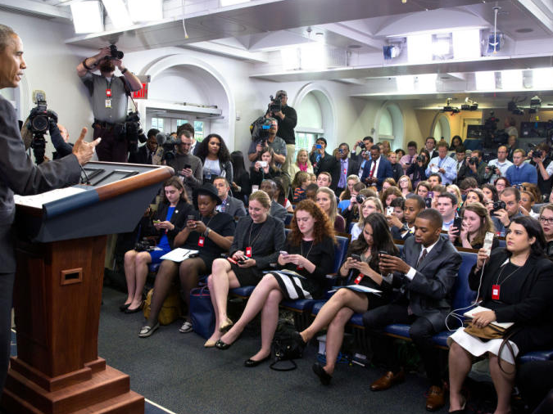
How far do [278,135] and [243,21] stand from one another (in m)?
3.25

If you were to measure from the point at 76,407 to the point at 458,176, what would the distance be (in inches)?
293

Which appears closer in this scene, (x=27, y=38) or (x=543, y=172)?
(x=27, y=38)

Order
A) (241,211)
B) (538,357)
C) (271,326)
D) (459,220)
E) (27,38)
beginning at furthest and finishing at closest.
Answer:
1. (27,38)
2. (241,211)
3. (459,220)
4. (271,326)
5. (538,357)

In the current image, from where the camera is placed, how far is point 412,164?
968cm

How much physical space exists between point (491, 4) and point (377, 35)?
2129mm

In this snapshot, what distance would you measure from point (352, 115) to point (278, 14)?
7.84 metres

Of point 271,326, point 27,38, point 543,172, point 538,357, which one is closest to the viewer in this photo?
point 538,357

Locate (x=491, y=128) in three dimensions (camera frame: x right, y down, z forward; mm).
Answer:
(5032, -1847, 12624)

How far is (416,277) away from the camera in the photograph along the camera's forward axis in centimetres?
326

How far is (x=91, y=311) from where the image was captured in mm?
2321

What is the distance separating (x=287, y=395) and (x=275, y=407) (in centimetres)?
19

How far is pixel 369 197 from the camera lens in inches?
181

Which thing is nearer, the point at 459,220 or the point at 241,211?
the point at 459,220

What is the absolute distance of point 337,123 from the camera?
40.5 ft

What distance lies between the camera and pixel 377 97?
44.5 ft

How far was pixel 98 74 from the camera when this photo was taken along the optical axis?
22.1ft

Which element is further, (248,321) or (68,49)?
(68,49)

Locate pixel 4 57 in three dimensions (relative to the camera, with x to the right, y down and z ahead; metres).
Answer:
(-1.06, -0.58, 2.02)

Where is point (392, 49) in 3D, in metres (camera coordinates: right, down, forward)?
(1.73, -2.35, 8.00)

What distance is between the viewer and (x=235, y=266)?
13.5ft

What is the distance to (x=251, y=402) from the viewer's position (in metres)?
2.94

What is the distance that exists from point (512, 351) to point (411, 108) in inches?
565
